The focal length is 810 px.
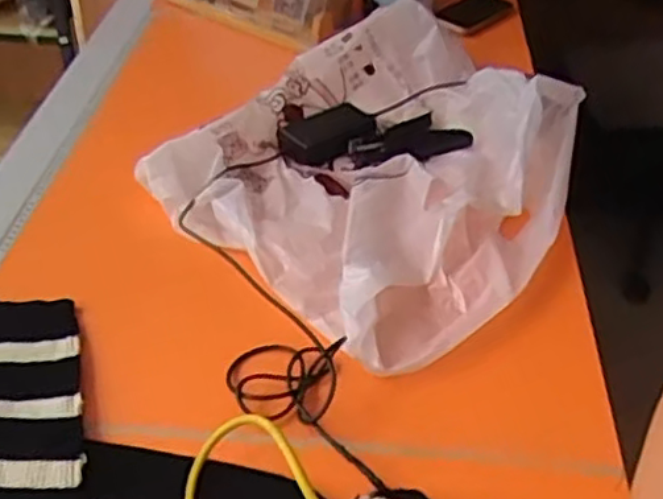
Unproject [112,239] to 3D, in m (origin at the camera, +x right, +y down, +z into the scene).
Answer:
(-0.227, -0.010, 0.846)

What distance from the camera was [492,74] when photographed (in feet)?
3.50

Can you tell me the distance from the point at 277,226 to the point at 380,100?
13.11 inches

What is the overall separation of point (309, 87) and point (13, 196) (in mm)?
395

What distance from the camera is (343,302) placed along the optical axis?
0.75 meters

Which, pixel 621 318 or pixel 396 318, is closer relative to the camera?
pixel 396 318

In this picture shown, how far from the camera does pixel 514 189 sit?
915mm

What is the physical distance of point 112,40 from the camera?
1.20 meters

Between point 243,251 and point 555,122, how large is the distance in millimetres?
462

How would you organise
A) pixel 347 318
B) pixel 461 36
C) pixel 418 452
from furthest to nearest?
pixel 461 36, pixel 347 318, pixel 418 452

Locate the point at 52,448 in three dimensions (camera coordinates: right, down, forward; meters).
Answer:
(-0.215, 0.153, 0.624)

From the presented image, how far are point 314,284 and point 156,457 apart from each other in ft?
0.76

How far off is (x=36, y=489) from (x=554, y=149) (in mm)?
703

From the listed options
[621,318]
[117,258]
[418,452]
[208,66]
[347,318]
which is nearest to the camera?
[418,452]

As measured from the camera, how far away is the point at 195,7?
1266 millimetres

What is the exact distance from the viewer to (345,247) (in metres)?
0.81

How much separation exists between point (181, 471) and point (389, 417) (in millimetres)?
187

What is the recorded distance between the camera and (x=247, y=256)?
0.82 meters

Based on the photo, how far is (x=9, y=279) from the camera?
0.77m

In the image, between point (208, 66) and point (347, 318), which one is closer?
point (347, 318)

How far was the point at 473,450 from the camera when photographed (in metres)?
0.67

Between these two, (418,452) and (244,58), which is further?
(244,58)

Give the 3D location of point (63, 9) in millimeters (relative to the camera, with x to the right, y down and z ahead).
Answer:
(-634, -567, 1937)
